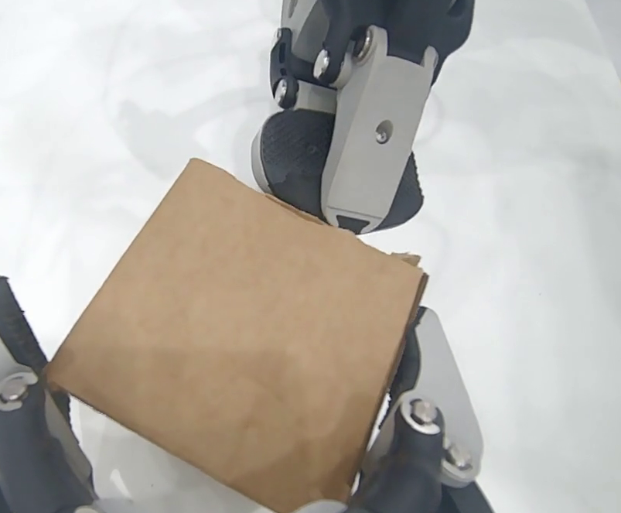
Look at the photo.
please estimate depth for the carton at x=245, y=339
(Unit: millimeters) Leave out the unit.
98
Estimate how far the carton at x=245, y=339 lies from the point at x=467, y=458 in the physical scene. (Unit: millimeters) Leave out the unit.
57
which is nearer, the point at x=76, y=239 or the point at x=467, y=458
point at x=467, y=458
